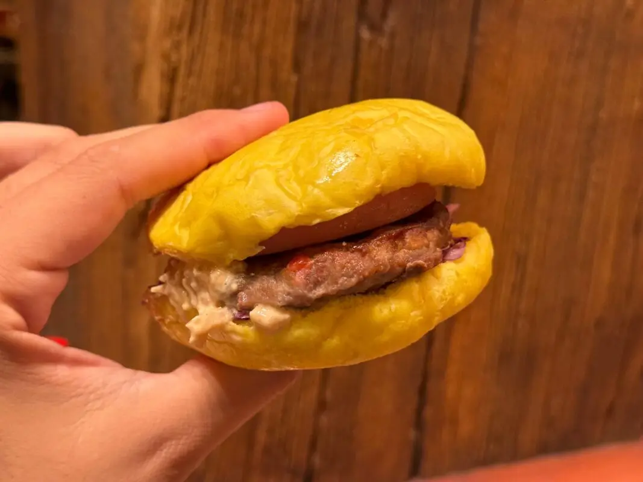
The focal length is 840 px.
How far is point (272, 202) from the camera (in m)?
0.188
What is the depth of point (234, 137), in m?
0.238
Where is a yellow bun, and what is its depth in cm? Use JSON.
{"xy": [349, 318], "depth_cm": 19.6}
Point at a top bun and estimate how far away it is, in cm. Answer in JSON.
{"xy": [316, 176], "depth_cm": 18.8}
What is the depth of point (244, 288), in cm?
20.1
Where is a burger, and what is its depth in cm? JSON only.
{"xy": [324, 240], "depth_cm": 20.6}
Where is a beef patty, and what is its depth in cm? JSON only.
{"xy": [348, 262], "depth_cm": 19.9}
